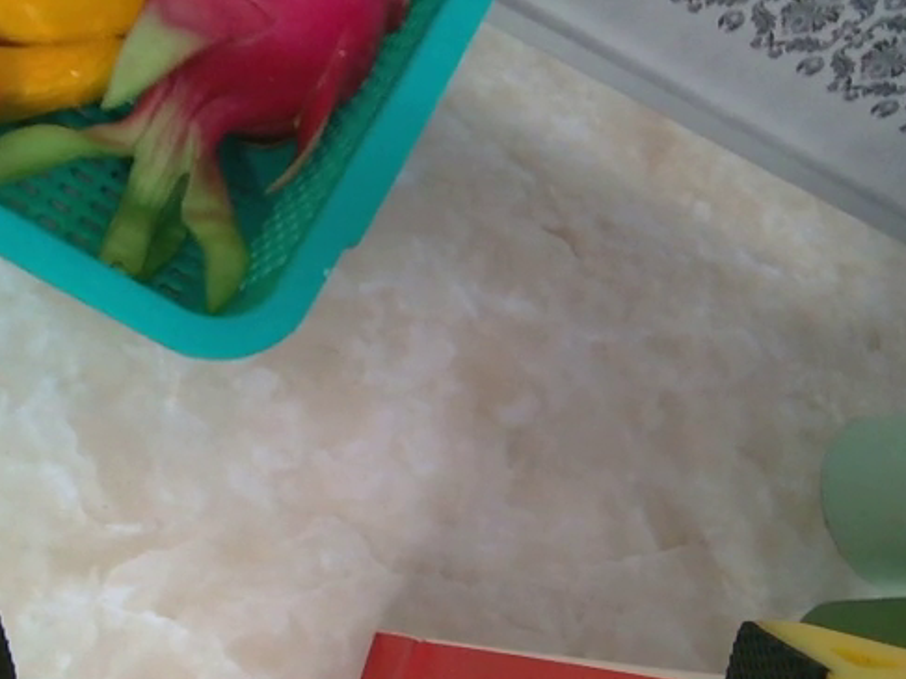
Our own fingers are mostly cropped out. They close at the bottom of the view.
- required lateral move for the pale green holder at (893,490): right
